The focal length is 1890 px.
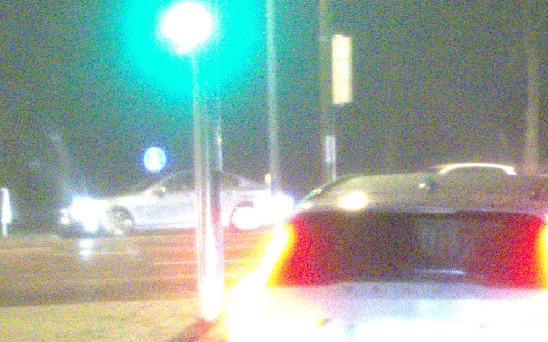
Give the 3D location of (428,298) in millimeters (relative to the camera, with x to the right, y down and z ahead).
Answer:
(628, 514, 7642)

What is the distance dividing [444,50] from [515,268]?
44537 millimetres

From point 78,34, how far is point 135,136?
35.2ft

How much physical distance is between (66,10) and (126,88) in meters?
3.40

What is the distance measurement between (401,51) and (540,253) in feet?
185

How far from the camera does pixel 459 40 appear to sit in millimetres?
52578

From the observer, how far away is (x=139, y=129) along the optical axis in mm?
51715

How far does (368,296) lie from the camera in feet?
25.4

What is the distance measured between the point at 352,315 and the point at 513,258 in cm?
72

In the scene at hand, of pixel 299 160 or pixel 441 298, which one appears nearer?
pixel 441 298

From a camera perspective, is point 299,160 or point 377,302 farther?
point 299,160

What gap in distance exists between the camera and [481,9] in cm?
5197

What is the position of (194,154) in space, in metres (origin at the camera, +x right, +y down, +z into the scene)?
(-2.17, -0.45, 51.62)

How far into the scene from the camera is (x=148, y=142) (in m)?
51.6

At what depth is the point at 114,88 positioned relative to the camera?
199ft

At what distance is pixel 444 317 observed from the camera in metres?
7.61

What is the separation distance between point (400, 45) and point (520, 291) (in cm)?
5714

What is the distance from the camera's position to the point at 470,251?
25.1 feet

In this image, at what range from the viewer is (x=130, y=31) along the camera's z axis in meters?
62.1

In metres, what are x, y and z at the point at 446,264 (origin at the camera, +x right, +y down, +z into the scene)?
(0.71, 0.38, 7.71)
